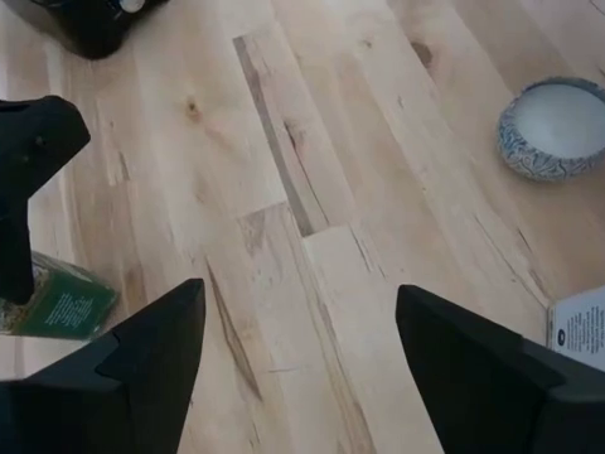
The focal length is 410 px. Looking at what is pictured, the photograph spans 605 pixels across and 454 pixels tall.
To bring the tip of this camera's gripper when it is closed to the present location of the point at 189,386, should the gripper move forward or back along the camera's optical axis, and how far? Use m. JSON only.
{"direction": "back", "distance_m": 0.021}

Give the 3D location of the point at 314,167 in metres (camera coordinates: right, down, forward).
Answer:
(0.008, -0.044, 0.302)

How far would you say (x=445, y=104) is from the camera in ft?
1.006

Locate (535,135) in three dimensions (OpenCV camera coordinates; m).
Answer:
(0.138, -0.055, 0.256)

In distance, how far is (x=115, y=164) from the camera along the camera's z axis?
1.067 feet

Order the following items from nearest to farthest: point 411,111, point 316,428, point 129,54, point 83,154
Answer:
point 316,428 < point 411,111 < point 83,154 < point 129,54

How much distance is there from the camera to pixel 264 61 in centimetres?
34.1

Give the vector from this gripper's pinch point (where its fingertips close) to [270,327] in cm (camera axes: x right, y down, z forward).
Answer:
(-2.2, 4.7, 15.7)

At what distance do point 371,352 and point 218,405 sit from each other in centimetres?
10.2

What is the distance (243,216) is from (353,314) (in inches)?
4.07

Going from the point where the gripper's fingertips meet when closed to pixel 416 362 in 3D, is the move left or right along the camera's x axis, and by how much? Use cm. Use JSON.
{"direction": "right", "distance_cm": 2.6}

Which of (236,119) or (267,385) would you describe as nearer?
(267,385)

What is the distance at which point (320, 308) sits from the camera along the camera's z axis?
10.52 inches

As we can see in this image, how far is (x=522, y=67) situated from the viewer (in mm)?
309

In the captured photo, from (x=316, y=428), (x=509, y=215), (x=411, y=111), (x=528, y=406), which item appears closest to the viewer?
(x=528, y=406)

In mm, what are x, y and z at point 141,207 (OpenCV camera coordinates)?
(-126, -15, 309)

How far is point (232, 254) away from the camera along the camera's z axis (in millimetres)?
287

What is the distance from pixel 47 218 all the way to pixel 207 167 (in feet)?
0.463

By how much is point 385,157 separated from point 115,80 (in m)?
0.250

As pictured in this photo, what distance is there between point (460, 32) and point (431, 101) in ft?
0.218

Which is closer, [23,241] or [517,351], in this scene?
[517,351]

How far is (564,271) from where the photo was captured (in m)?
0.259

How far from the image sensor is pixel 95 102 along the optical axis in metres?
0.350

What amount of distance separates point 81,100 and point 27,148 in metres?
0.271

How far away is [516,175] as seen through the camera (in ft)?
0.927

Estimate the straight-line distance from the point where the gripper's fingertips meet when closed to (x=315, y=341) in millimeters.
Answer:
161

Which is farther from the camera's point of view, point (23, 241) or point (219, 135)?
point (219, 135)
